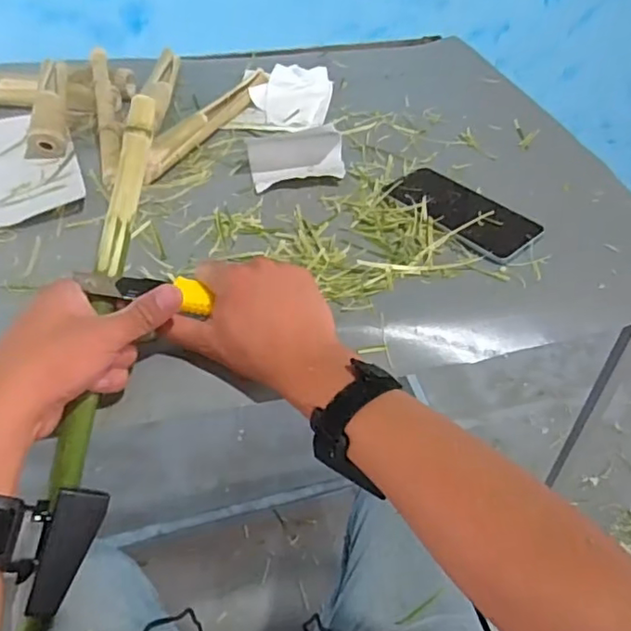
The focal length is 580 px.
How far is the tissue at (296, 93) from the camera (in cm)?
74.6
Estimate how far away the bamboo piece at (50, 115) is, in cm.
66.2
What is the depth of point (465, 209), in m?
0.579
